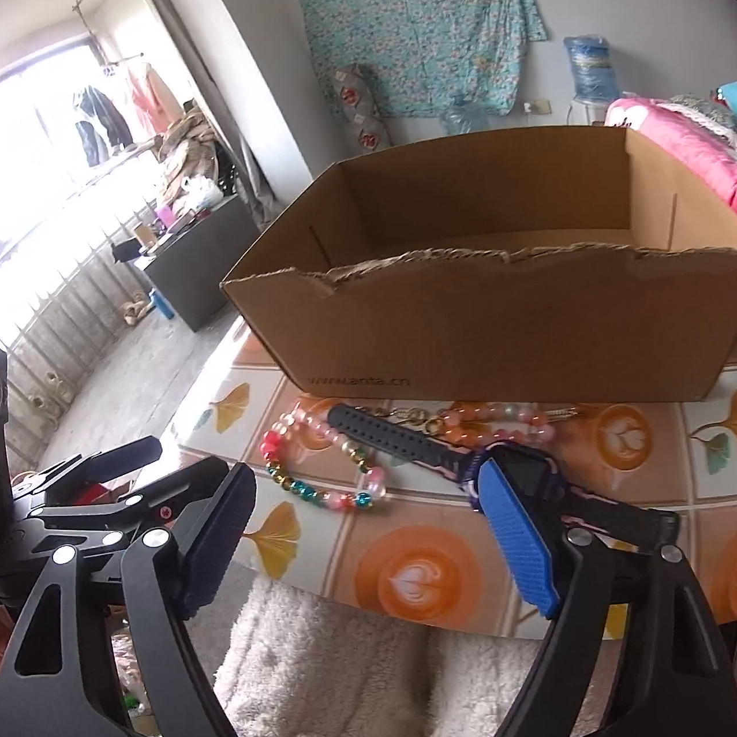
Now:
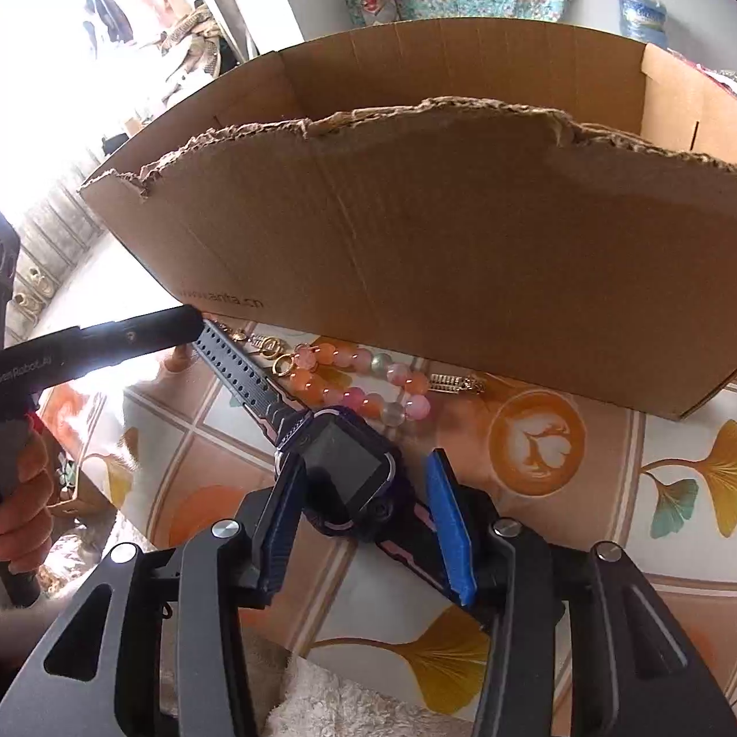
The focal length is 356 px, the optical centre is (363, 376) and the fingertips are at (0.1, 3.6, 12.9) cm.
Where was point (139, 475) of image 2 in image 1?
[304, 541]
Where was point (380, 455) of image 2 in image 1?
[544, 460]
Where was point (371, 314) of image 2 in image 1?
[507, 376]
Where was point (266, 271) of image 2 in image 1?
[429, 353]
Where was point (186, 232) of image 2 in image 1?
[359, 325]
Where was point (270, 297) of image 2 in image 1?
[422, 374]
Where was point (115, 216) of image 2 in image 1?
[273, 310]
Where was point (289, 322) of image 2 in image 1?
[428, 394]
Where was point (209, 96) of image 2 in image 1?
[303, 208]
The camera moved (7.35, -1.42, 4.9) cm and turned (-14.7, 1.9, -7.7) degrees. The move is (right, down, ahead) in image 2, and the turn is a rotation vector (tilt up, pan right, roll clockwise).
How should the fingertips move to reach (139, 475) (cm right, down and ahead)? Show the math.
Match in image 1: (304, 541)
Lens distortion: too large to triangulate
Depth ≈ 16.6 cm
Right of the camera ≈ -12.7 cm
Down from the camera ≈ 5.6 cm
From the fingertips = (right, down, depth) − fingertips = (-12.7, 5.6, 16.6) − (0.1, 3.6, 12.9) = (-12.8, 2.0, 3.7) cm
Is that point where the fingertips would close? no
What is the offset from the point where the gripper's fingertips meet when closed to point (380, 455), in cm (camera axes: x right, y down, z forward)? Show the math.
Match in image 1: (544, 460)
Lens distortion: too large to triangulate
Depth ≈ 12.2 cm
Right of the camera = (x − centre x) × depth ÷ focal length = (380 − 363) × 12.2 ÷ 356 = 0.6 cm
Down from the camera = (y − centre y) × depth ÷ focal length = (455 − 376) × 12.2 ÷ 356 = 2.7 cm
From the fingertips = (right, down, depth) − fingertips = (0.6, 2.7, 12.2) − (0.1, 3.6, 12.9) = (0.5, -0.9, -0.7) cm
Is that point where the fingertips would close? maybe
